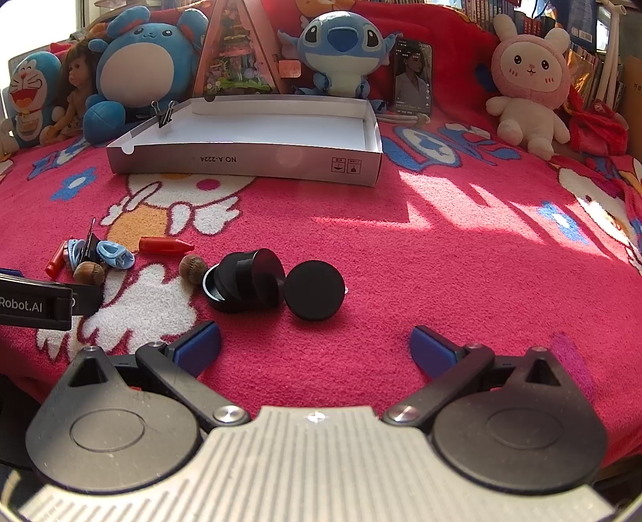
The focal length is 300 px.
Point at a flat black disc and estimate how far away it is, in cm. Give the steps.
Location: (315, 289)
Edges: (286, 277), (341, 304)
Apparent span = √((341 - 286)² + (304 - 277)²) = 61 px
Physical span ≈ 3.3 cm
Distance = focal length · physical span / apparent span = 300 · 3.3 / 61 = 16.2 cm
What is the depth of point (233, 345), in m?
0.14
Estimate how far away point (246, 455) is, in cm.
4.4
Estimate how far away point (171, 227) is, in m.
0.21
